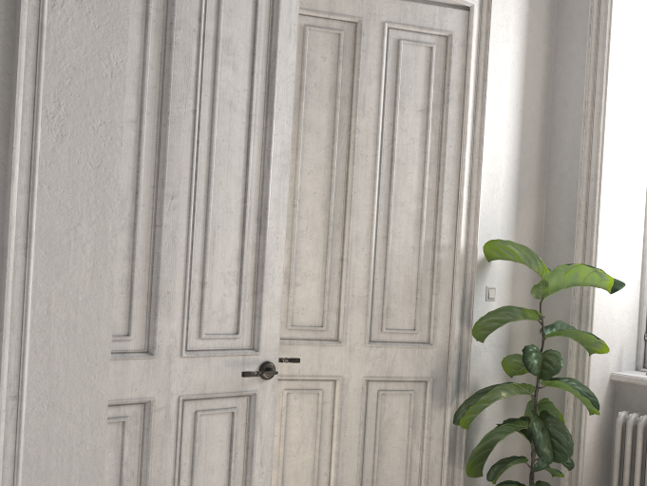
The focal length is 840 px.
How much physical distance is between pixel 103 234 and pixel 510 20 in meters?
2.59

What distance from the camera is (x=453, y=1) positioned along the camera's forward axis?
14.1 feet

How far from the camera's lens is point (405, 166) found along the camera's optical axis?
4.28 metres

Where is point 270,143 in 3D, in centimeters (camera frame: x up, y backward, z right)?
(42, -361, -22)

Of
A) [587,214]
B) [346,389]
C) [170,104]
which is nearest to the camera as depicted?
[170,104]

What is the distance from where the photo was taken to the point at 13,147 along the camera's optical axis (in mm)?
2868

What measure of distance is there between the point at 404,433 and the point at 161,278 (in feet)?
5.45

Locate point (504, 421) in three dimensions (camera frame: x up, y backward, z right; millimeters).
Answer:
(-936, -4352, 946)

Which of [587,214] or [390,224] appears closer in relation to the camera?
[390,224]

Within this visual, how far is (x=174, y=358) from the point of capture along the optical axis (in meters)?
3.34

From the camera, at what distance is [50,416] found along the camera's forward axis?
3.01m

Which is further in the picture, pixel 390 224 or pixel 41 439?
pixel 390 224

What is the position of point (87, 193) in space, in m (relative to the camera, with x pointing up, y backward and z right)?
(0.18, -3.09, -0.85)

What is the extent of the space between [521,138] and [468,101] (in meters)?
0.48

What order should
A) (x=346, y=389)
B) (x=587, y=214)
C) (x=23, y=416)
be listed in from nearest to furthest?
(x=23, y=416)
(x=346, y=389)
(x=587, y=214)

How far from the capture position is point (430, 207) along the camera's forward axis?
4320 millimetres

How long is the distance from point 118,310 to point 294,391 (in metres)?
1.20

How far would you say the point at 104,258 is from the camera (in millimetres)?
3131

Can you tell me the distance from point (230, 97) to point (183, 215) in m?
0.54

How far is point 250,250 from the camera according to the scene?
3.58m

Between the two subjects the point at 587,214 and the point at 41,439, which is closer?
the point at 41,439

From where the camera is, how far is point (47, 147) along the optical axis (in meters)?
2.99

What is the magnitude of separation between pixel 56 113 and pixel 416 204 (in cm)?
193
